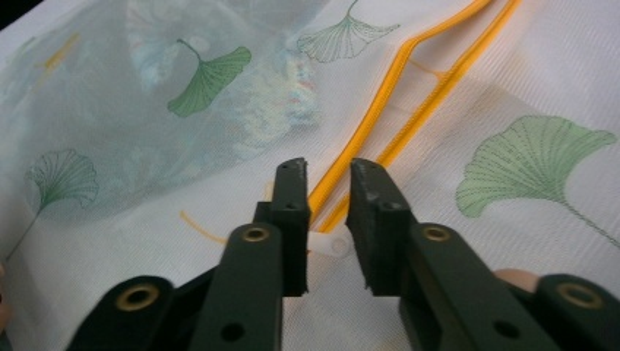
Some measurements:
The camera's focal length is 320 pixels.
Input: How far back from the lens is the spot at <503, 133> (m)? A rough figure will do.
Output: ~0.12 m
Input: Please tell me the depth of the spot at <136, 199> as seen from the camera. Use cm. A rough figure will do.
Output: ~16 cm
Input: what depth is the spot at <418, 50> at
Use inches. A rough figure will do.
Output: ~6 in
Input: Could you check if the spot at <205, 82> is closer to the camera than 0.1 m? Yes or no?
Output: no
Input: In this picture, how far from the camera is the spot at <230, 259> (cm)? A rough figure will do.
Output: ~6 cm
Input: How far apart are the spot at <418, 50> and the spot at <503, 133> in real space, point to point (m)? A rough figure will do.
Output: ~0.06 m
